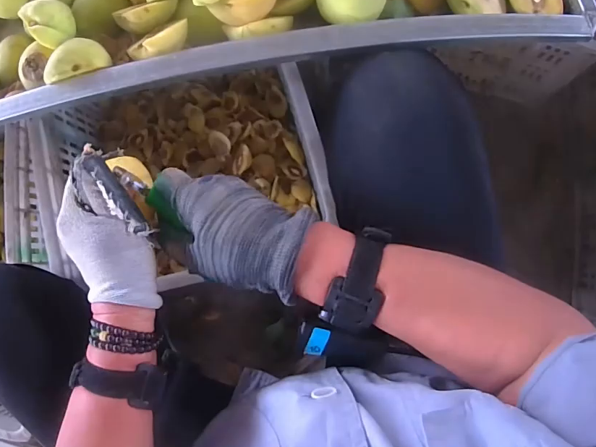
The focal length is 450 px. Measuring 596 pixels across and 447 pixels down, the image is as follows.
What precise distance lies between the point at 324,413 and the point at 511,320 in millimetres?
131

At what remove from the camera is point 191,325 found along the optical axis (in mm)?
729

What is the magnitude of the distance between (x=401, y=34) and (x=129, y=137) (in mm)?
482

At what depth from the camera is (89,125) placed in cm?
67.0

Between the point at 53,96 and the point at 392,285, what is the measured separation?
0.31 meters

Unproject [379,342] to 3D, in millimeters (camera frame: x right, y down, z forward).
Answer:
(63, 88, 322)

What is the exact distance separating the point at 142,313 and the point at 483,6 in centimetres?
36.9

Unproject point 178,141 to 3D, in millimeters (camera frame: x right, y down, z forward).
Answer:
(-164, -114, 596)

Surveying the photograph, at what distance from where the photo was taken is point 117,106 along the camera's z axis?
69.3 cm

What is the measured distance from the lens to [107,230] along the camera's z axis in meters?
0.29

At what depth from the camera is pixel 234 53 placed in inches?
12.46

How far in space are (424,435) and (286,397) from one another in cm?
10.9

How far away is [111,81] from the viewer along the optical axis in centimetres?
32.1

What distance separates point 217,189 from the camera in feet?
1.01

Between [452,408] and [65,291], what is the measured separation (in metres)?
0.32

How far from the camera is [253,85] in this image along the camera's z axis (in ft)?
2.11

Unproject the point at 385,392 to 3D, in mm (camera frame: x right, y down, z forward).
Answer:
(59, 107, 267)

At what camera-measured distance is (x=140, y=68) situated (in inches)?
12.57
